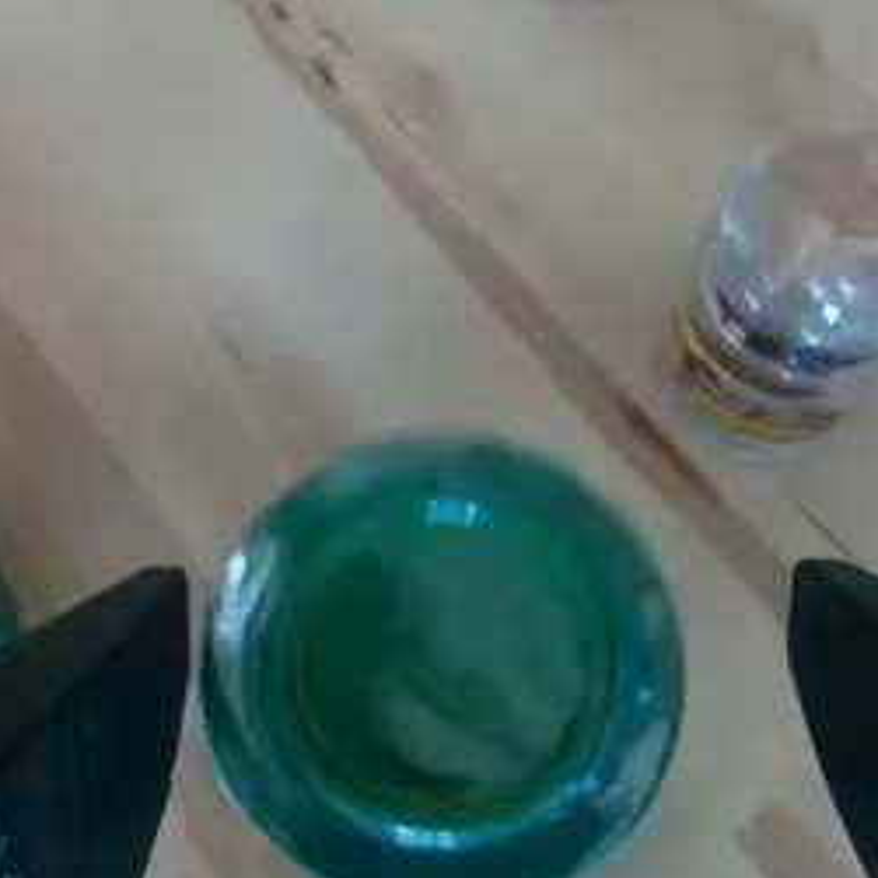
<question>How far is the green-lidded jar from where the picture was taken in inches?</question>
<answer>4.0</answer>
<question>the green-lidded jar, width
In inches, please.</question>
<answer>1.7</answer>
